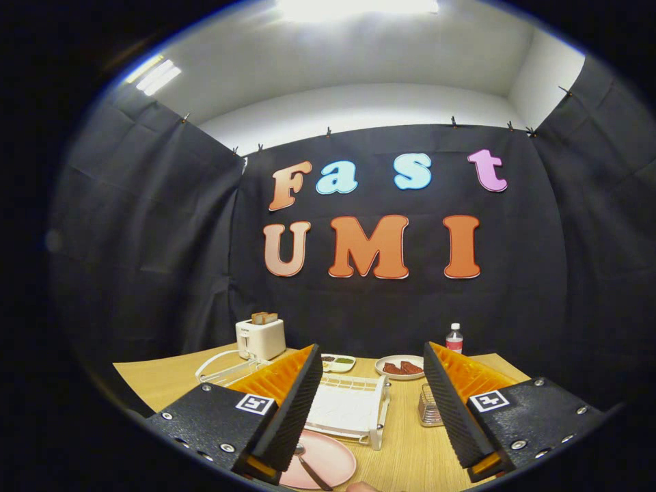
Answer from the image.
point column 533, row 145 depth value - 71.4 centimeters.
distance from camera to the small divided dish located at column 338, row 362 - 68.1 centimeters.
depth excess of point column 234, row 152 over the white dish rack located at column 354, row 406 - 91.3 centimeters.
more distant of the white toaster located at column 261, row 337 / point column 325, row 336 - Point column 325, row 336.
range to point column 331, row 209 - 102.3 centimeters.
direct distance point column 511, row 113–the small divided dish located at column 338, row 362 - 210.2 centimeters.
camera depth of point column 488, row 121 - 98.9 centimeters.
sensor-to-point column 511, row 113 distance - 94.0 centimeters.
